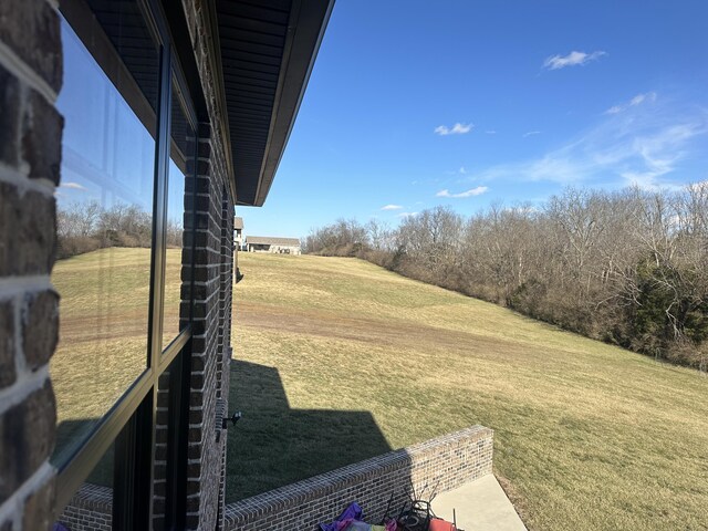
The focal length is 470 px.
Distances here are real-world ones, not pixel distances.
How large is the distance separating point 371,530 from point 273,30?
504 cm

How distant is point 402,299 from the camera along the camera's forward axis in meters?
36.1

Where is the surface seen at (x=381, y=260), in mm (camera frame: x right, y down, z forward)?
(3763, -691, 64688)

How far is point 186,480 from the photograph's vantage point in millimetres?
2244

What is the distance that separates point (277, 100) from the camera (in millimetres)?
3264

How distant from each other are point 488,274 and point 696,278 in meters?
22.2

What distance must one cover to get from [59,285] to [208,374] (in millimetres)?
2063

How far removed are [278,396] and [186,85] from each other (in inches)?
416

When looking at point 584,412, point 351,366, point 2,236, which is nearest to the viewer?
point 2,236

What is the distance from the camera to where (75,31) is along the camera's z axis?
0.82 metres

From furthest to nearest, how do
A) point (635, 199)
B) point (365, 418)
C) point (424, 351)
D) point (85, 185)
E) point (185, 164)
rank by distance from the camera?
point (635, 199) > point (424, 351) > point (365, 418) > point (185, 164) > point (85, 185)

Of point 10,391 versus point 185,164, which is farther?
point 185,164

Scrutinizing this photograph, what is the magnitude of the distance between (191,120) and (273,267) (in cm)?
4084

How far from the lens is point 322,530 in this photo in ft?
17.9

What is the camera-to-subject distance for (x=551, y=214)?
143ft

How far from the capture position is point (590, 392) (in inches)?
613

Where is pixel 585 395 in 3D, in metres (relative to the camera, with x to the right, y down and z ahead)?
(7.52, 4.22, 15.12)

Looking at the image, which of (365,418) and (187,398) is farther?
(365,418)

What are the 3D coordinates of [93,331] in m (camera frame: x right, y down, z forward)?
(-0.55, 0.14, 0.98)

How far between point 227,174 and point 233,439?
5455 mm

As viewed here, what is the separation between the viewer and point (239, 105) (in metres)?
3.57

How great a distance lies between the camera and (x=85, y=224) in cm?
92
